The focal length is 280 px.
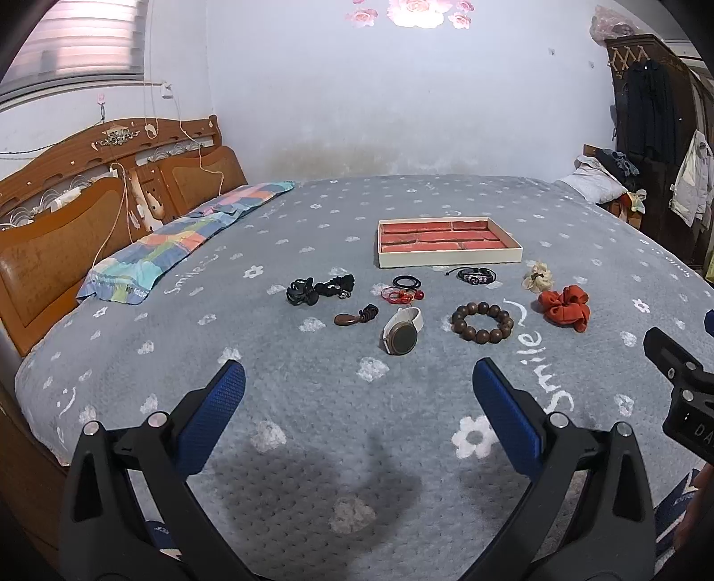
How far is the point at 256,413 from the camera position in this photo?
0.28 meters

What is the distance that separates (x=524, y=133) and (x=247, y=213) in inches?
70.69

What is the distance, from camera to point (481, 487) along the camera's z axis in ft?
0.59

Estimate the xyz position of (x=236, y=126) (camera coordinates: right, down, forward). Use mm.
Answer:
(-843, -1115, 1582)

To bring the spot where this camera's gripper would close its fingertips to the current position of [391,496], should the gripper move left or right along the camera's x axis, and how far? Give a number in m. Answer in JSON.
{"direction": "right", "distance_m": 0.031}

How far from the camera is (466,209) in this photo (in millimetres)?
929

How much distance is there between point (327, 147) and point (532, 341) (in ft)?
5.54

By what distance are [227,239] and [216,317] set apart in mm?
509

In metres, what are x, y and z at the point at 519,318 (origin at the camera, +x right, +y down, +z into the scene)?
(0.254, 0.052, 0.376)

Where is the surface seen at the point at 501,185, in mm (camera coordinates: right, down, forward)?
(788, -542, 1289)

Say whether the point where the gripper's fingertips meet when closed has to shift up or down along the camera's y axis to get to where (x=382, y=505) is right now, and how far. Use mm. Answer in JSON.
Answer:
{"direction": "down", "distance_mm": 155}

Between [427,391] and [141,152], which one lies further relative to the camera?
[141,152]

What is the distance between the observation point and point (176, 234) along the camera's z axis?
2.714ft

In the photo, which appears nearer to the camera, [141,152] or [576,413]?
[576,413]

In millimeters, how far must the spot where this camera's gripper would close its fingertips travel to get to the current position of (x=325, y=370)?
221

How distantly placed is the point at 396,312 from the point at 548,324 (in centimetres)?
25.0

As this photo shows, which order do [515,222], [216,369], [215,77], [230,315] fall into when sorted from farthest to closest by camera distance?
[215,77] → [515,222] → [230,315] → [216,369]

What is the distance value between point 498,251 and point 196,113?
191.2 cm

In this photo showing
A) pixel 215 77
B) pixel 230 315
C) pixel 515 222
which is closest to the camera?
pixel 230 315

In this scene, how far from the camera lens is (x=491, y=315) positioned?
0.39 meters

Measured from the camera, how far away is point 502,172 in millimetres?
1581

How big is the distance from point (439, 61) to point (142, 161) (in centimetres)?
180.9

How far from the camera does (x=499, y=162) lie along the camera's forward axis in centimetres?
154.8

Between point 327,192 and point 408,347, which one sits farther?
point 327,192

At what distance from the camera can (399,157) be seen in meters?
1.63

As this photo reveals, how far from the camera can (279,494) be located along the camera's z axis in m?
0.20

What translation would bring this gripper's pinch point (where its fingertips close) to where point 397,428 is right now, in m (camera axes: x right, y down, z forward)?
(0.042, 0.110, 0.121)
